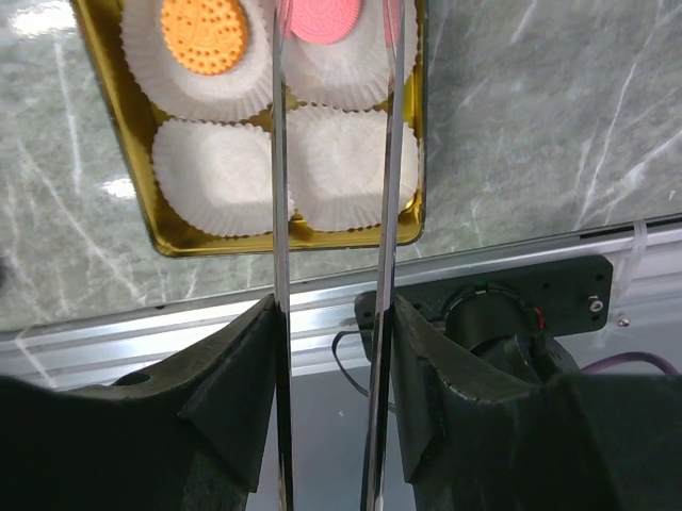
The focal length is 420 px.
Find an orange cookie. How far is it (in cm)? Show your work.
Location: (205, 31)
Edge pixels: (164, 37), (246, 37)
Size in the image = 246 - 164 = 82 px
Real size ≈ 4.7 cm
Distance = focal length × real size / size in the image = 420 × 4.7 / 82 = 24.1 cm
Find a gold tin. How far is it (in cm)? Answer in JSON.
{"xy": [139, 117], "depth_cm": 24.7}
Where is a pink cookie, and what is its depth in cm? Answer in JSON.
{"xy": [321, 21], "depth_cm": 23.5}
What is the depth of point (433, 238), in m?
0.316
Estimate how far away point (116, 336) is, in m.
0.369
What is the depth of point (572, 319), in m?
0.339
